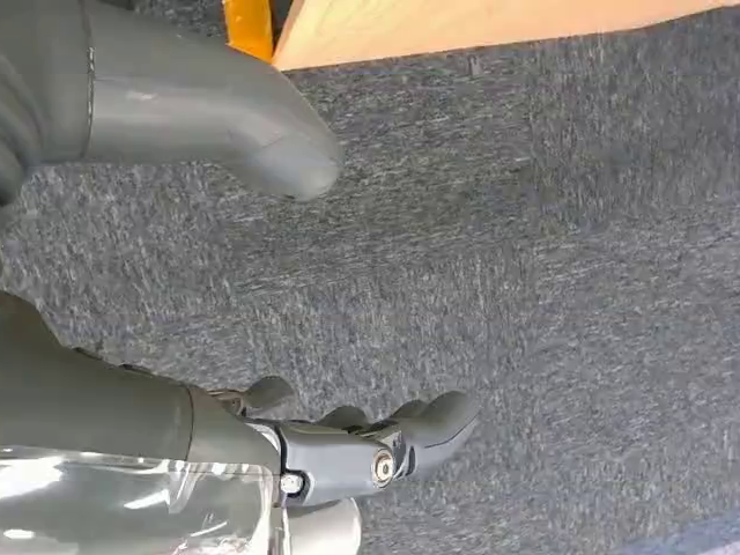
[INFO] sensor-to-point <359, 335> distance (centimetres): 84.4
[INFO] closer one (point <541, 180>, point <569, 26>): point <569, 26>
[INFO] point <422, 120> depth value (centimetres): 77.7
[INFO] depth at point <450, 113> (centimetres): 78.5
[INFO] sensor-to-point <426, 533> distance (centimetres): 98.9
